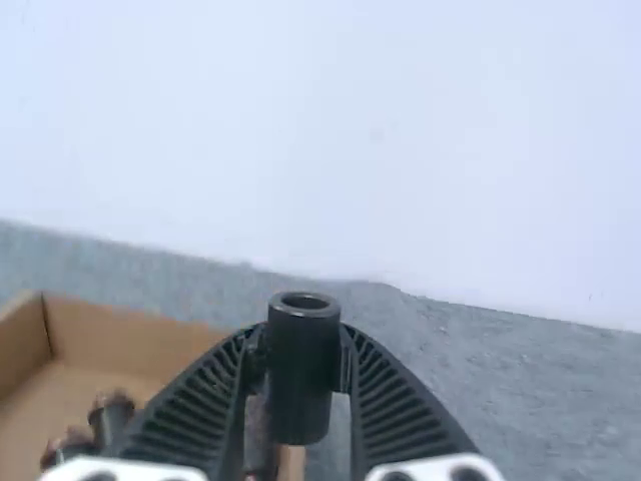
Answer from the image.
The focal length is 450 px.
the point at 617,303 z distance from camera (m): 0.506
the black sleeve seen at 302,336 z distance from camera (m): 0.113
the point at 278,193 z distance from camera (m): 0.457
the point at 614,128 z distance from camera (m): 0.411
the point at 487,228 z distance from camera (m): 0.469
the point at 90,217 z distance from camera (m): 0.499
